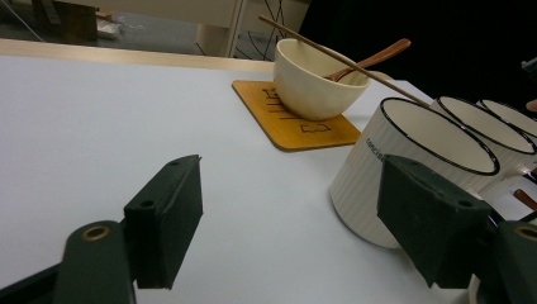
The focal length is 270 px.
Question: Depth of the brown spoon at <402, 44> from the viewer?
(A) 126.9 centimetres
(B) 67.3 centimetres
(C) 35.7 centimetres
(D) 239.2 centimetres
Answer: (C) 35.7 centimetres

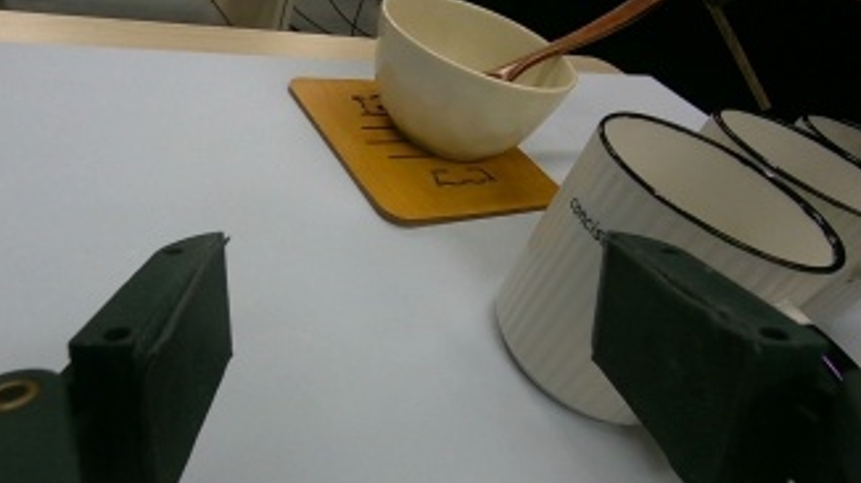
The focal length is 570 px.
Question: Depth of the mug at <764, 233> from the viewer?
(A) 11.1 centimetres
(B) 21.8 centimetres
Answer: (B) 21.8 centimetres

